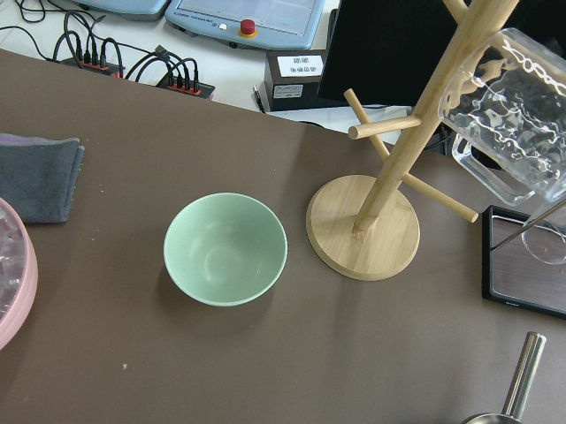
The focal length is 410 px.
### check: width of the pale green bowl < 30 centimetres?
yes

